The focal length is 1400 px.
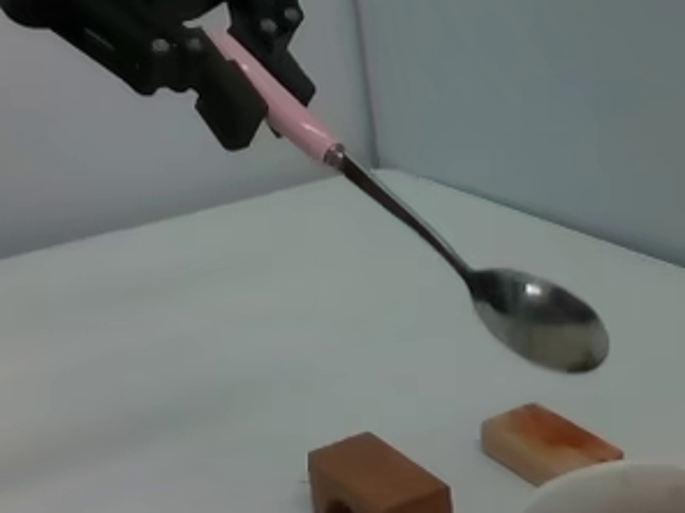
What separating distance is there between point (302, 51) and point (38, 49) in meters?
0.191

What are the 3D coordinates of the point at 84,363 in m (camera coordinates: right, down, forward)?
(-0.135, 0.056, 0.749)

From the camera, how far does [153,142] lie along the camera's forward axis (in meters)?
1.000

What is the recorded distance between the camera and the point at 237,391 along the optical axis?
69.2 cm

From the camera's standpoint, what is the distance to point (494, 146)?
0.927 meters

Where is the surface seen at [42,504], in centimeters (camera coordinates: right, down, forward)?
(-12.5, 10.4, 60.3)

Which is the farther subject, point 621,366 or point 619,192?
point 619,192

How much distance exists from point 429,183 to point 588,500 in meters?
0.623

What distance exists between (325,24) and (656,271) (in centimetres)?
36.1

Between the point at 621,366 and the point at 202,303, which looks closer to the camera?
the point at 621,366

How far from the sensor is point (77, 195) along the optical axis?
98.6 cm

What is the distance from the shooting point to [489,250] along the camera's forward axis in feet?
2.797

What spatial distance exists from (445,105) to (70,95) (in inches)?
10.06

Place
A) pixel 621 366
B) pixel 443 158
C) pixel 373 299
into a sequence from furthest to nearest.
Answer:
pixel 443 158
pixel 373 299
pixel 621 366

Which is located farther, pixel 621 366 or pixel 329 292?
pixel 329 292

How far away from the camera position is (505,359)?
27.31 inches

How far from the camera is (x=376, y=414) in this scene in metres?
0.652

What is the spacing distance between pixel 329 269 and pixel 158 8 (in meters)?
0.414

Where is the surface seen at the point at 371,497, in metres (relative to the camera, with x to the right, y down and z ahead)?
(0.011, 0.088, 0.513)

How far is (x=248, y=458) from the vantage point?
0.622 m

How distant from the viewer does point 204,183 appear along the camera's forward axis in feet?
3.360

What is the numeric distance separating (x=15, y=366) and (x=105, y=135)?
268mm

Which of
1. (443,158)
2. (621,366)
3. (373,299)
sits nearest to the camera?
(621,366)
